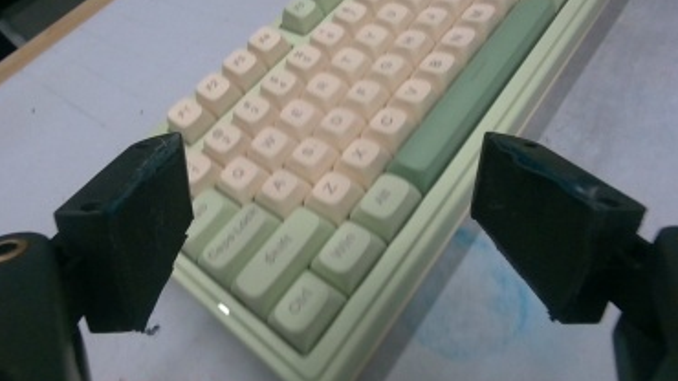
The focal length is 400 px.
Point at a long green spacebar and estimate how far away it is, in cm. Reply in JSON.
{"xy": [424, 158], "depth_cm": 14.9}
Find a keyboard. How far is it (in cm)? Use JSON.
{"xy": [407, 59], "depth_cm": 18.3}
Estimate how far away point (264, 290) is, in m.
0.13
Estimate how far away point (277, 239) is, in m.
0.14
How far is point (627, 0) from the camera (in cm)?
20.6
